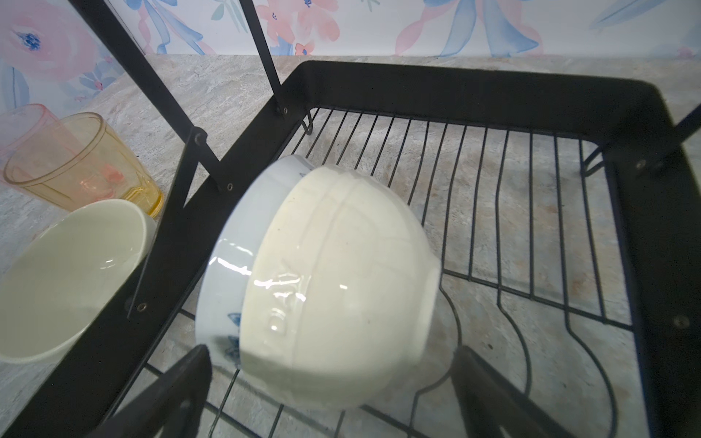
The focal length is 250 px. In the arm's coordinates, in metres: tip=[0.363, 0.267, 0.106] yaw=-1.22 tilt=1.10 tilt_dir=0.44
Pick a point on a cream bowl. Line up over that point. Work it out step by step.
Cream bowl: at (341, 272)
Spot straight below the gripper: (328, 359)
Offset right in the picture: about 0.008 m
Offset up in the picture: about 0.020 m
Picture right, in the arm's axes = (cos(yaw), sin(yaw)) = (cos(-1.22), sin(-1.22)) = (0.344, -0.939)
Picture up, in the arm's axes = (-sin(yaw), cos(yaw)) = (0.939, 0.344)
Move = offset right * picture right + offset up * picture up = 0.008 * (0.344, -0.939) + 0.020 * (0.939, 0.344) = (0.022, -0.001) m
Target = tip + move = (0.363, 0.267) + (0.022, -0.001) = (0.385, 0.266) m
Length of the move = sqrt(0.022^2 + (-0.001)^2) = 0.022 m
Lined up already (within 0.02 m)? 0.022 >= 0.02, so no
